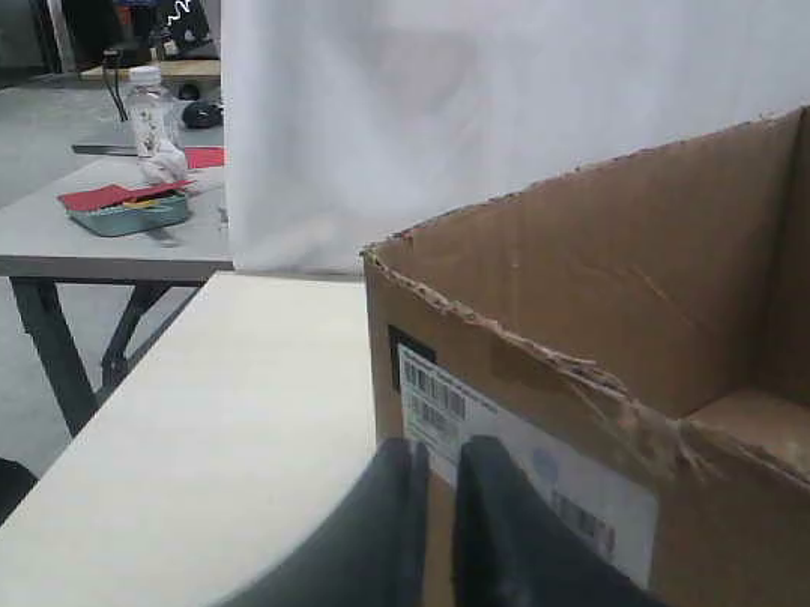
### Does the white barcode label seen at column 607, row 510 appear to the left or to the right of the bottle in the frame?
Right.

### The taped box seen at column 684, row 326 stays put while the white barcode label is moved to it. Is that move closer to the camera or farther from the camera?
Farther.

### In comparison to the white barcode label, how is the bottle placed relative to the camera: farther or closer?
Farther.

